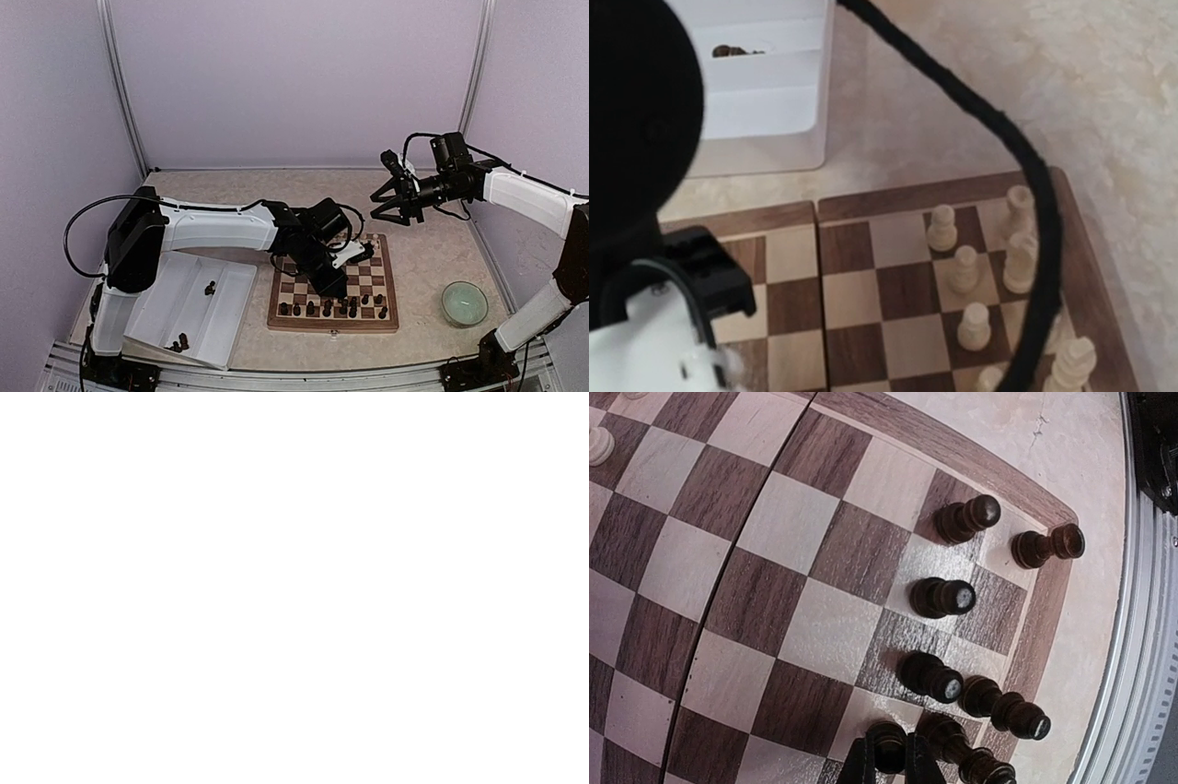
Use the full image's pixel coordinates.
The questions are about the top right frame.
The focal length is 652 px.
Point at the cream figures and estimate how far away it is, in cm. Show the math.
Position in the image: (973, 327)
Edges: (958, 327), (990, 327)
Size in pixels = 990 - 958 = 32 px
True size: about 1.5 cm
Distance = focal length * true size / size in pixels = 652 * 1.5 / 32 = 30.6 cm
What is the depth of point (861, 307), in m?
0.324
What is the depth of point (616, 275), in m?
0.189
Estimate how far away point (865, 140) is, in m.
0.429
